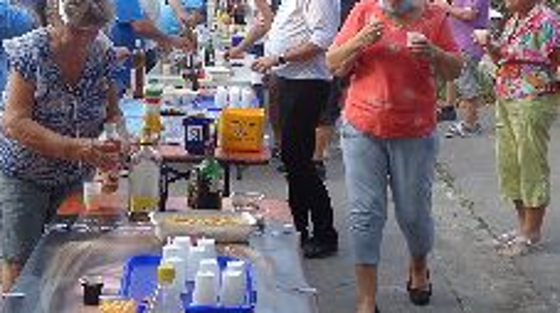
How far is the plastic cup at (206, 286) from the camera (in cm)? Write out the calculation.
Endpoints: (206, 260), (204, 306)
Physical size ≈ 14.0 cm
Apparent size = √((206 − 204)² + (306 − 260)²) = 46 px
Focal length ≈ 1210 px
Depth = focal length × physical size ÷ apparent size = 1210 × 14.0 ÷ 46 = 368.3 cm
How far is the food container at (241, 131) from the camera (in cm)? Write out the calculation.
Endpoints: (217, 131), (264, 131)
Physical size ≈ 24.8 cm
Apparent size = 264 − 217 = 47 px
Depth = focal length × physical size ÷ apparent size = 1210 × 24.8 ÷ 47 = 638.5 cm
